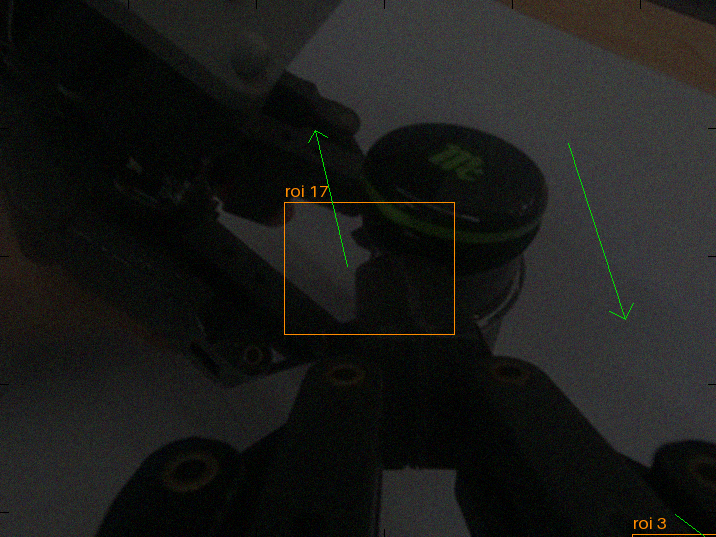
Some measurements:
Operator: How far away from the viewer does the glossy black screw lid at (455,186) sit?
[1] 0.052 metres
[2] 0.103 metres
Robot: 2
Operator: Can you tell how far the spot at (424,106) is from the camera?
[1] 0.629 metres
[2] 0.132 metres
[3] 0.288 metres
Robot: 3
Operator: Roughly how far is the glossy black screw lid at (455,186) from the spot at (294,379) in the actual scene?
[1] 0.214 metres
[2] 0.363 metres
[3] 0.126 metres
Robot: 3
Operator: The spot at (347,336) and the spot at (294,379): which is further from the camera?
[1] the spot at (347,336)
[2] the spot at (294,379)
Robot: 2
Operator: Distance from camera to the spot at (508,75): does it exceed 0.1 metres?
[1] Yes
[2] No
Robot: 1
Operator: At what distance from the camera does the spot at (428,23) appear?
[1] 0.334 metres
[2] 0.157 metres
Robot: 1
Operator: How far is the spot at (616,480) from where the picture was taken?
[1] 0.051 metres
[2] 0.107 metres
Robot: 1
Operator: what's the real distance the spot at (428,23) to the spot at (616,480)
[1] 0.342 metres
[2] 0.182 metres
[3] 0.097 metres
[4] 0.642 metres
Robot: 1
